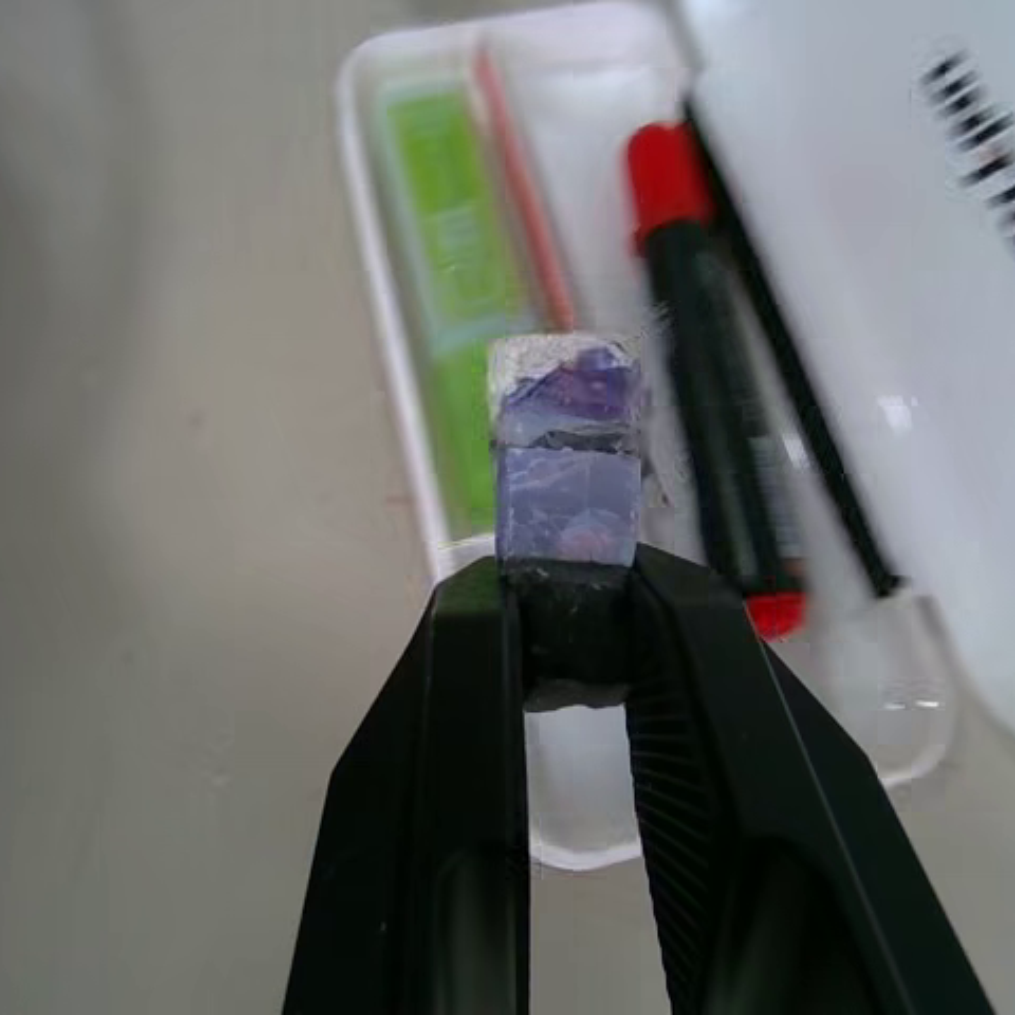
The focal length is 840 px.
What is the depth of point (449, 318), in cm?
19.1
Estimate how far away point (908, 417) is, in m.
0.166
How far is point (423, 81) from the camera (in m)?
0.213
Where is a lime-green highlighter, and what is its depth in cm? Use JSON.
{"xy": [470, 301], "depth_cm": 18.8}
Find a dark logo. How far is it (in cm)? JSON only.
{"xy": [1001, 174], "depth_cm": 14.2}
